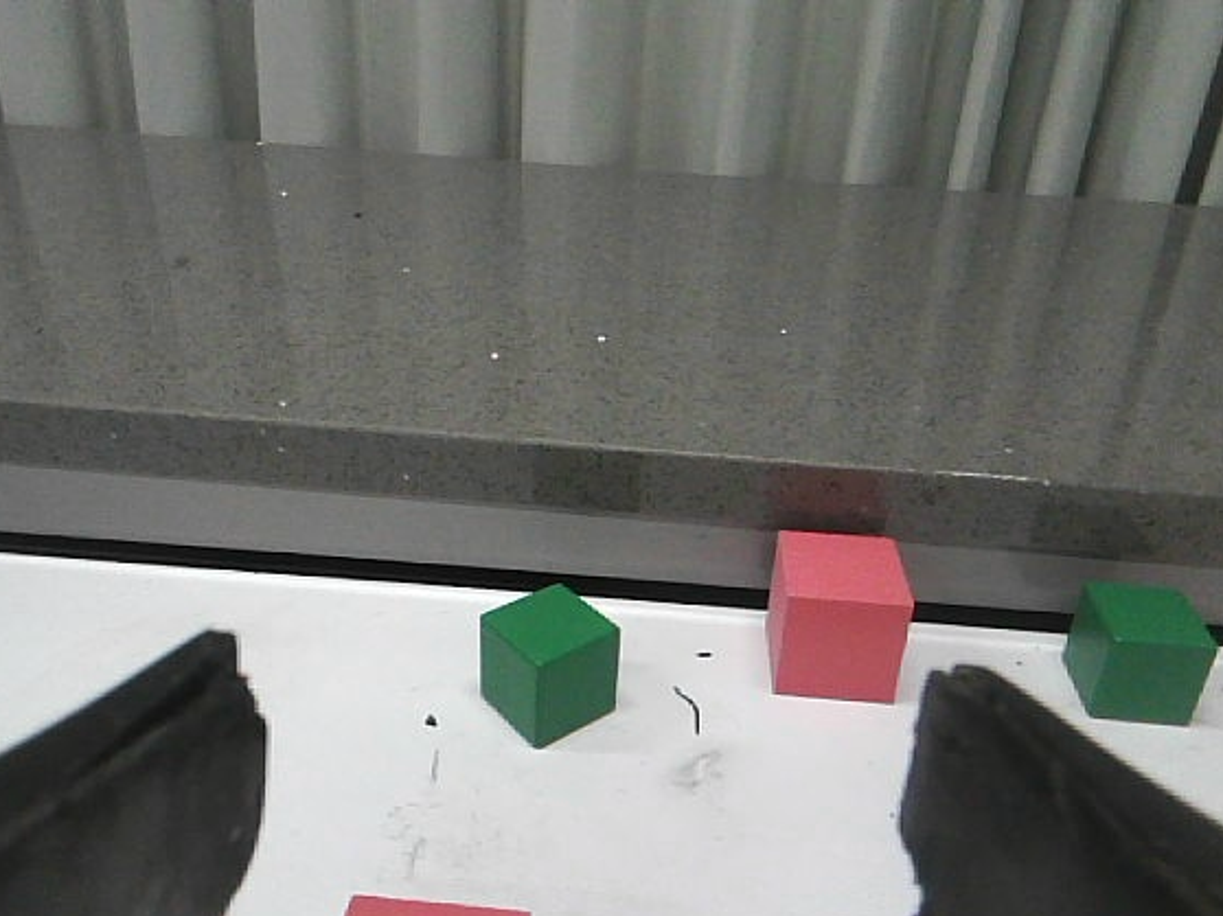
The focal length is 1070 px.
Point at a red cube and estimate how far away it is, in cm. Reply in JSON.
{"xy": [840, 616], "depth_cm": 51.1}
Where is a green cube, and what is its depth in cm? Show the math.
Location: (1143, 649)
Endpoints: (1133, 719), (1147, 587)
Size in pixels = sqrt((1147 - 1133)^2 + (719 - 587)^2) = 133 px
Physical size: about 6.6 cm
Depth = focal length * physical size / size in pixels = 1070 * 6.6 / 133 = 53.1 cm
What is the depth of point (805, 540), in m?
0.550
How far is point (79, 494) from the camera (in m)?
0.604
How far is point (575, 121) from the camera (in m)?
1.110
